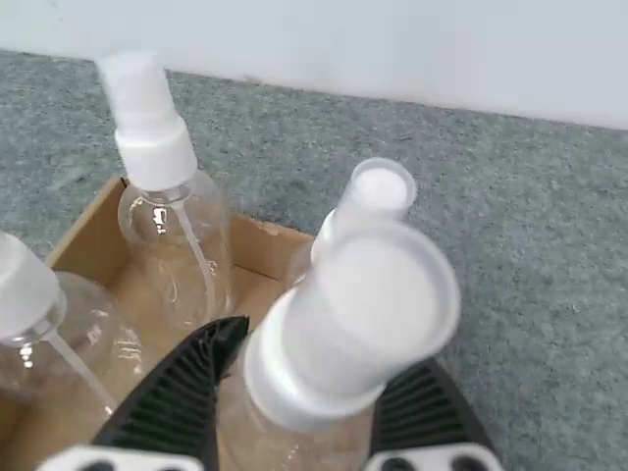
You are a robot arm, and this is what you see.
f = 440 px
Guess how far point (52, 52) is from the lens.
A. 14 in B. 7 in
A. 14 in
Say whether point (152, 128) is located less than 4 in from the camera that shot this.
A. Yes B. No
B. No
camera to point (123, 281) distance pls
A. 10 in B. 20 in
A. 10 in
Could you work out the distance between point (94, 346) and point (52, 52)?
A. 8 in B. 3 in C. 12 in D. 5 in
C. 12 in
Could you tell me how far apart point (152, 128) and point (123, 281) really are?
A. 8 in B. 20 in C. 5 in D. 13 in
C. 5 in
